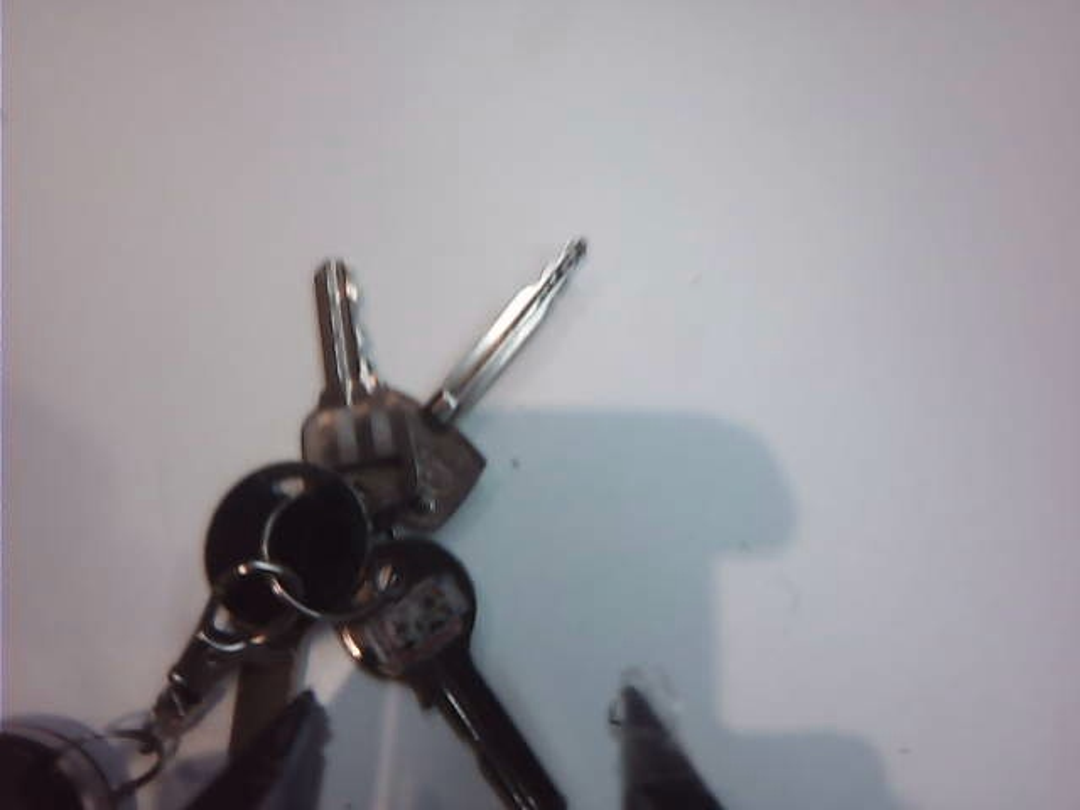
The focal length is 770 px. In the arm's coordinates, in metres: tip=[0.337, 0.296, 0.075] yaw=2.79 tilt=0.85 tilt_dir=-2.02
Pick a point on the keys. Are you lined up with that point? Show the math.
Keys: at (380, 458)
Where the gripper would land if it went straight down: (475, 685)
Gap right in the picture ≈ -0.018 m
Gap up in the picture ≈ 0.036 m
Picture right, in the arm's axes = (cos(yaw), sin(yaw)) = (cos(2.79), sin(2.79)) = (-0.939, 0.344)
Picture up, in the arm's axes = (-sin(yaw), cos(yaw)) = (-0.344, -0.939)
Move = gap right × picture right + gap up × picture up = -0.018 × (-0.939, 0.344) + 0.036 × (-0.344, -0.939) = (0.005, -0.040) m
Goal = tip + move = (0.337, 0.296) + (0.005, -0.040) = (0.342, 0.256) m
Length of the move = √(0.005² + (-0.040)²) = 0.040 m
Lined up (within 0.02 m)? 0.040 ≥ 0.02, so no
